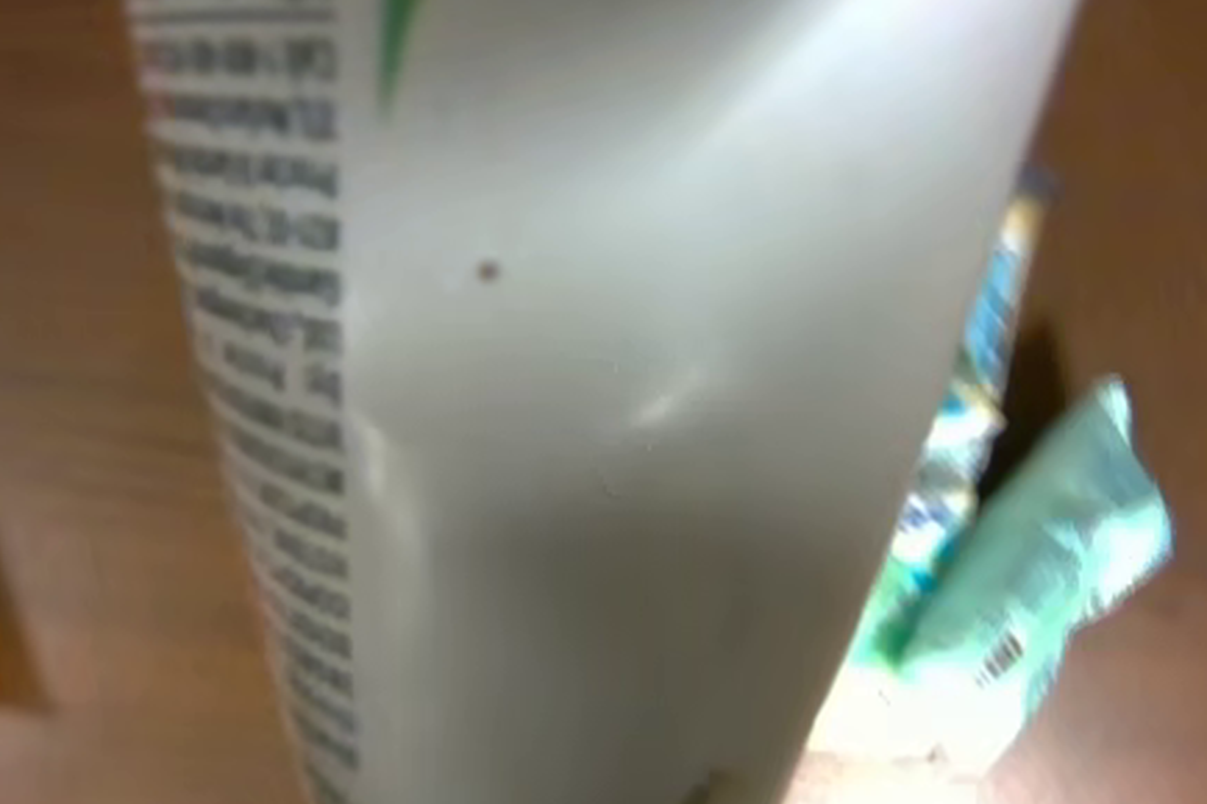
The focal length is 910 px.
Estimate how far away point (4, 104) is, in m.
0.336
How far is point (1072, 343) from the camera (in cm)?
33.5
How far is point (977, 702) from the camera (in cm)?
32.0
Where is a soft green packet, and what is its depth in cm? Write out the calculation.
Position in the image: (1066, 543)
Endpoints: (908, 730), (1136, 460)
Apparent span = √((1136 - 908)² + (730 - 460)²) = 353 px
Actual span ≈ 12.2 cm
Distance from the camera = focal length · actual span / apparent span = 910 · 12.2 / 353 = 31.5 cm
